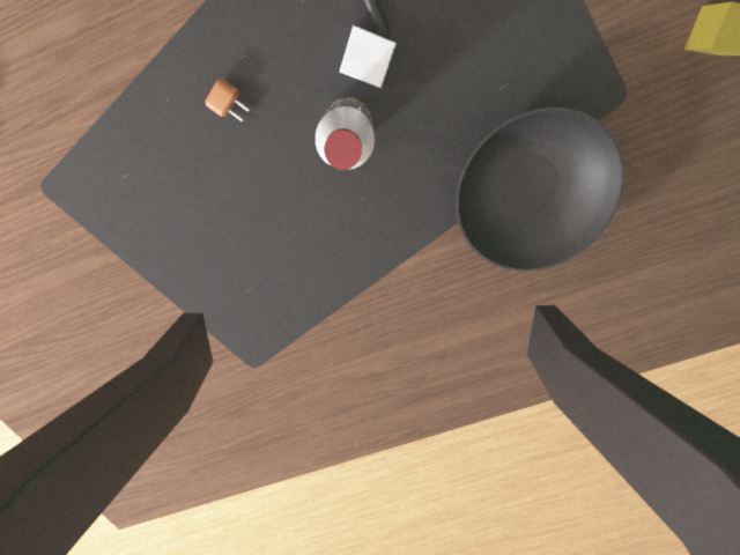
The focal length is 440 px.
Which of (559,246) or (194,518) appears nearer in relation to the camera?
(559,246)

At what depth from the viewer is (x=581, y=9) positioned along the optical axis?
440mm

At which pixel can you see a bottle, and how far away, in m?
(345, 140), 0.339 m

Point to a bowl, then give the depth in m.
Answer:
(540,189), 0.519 m

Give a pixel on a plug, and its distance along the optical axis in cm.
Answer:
(223, 98), 45.2 cm

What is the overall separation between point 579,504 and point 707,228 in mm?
1580

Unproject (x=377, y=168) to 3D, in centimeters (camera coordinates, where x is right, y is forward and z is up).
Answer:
(0.9, 50.9, 12.7)

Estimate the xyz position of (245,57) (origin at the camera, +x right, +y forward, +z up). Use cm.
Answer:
(-12.9, 45.4, 22.9)

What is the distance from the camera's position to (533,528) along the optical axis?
1799 millimetres

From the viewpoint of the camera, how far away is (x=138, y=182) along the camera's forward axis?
511mm

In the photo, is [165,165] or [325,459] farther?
[325,459]

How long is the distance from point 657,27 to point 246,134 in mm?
446

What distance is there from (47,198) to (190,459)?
1.483 feet

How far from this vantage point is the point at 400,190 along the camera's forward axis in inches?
20.51

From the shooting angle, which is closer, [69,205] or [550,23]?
[550,23]

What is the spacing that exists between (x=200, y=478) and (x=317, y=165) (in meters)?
0.573

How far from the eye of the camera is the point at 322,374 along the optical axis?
64.5 centimetres

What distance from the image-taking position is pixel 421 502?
1.711 meters

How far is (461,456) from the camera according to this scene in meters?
1.597

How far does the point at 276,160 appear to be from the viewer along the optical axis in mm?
502

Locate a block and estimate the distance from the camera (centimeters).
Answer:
(367,57), 42.3 centimeters
